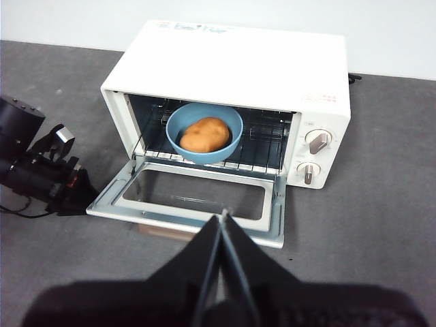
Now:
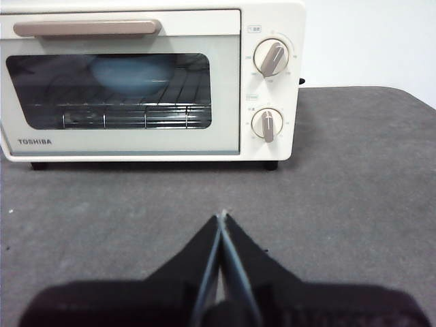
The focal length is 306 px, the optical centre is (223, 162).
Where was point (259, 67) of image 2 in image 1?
[308, 143]
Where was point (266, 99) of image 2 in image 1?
[310, 158]
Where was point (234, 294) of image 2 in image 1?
on the gripper
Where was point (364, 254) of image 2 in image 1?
[349, 271]
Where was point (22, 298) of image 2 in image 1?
[159, 266]
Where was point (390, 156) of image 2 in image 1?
[403, 185]
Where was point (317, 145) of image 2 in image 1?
[350, 163]
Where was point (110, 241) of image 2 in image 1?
hidden
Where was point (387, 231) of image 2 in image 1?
[371, 257]
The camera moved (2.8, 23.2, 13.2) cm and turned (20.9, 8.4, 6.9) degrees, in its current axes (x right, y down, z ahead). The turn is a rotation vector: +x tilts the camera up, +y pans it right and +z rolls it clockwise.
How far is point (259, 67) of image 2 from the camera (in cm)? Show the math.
Same point in image 1: (308, 143)
Lens distortion: small
Corrected for the turn = (308, 143) rotated by (-20.9, -8.4, -6.9) degrees = (267, 249)
Shift in y = 249 - 67 = 182 px
Pixels from centre = 249 - 162 = 87 px
Depth = (focal length * move down - pixels from centre * move ahead) / shift = (306 * 23.2 - 87 * 13.2) / 182 = (7099.2 - 1148.4) / 182 = 5950.8 / 182 = 32.7 cm
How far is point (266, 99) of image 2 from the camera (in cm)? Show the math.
Same point in image 1: (310, 158)
Lens distortion: small
Corrected for the turn = (310, 158) rotated by (-20.9, -8.4, -6.9) degrees = (272, 264)
Shift in y = 264 - 99 = 165 px
Pixels from centre = 264 - 162 = 102 px
Depth = (focal length * move down - pixels from centre * move ahead) / shift = (306 * 23.2 - 102 * 13.2) / 165 = (7099.2 - 1346.4) / 165 = 5752.8 / 165 = 34.9 cm
